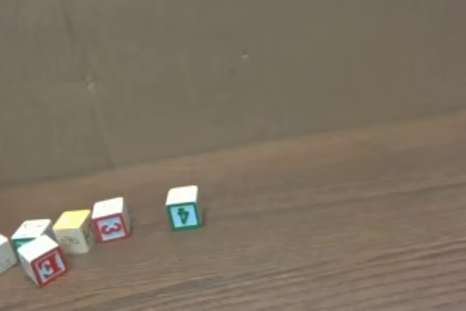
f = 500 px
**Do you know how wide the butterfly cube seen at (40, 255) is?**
Roughly 0.036 m.

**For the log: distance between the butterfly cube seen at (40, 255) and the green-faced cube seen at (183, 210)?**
Roughly 0.135 m.

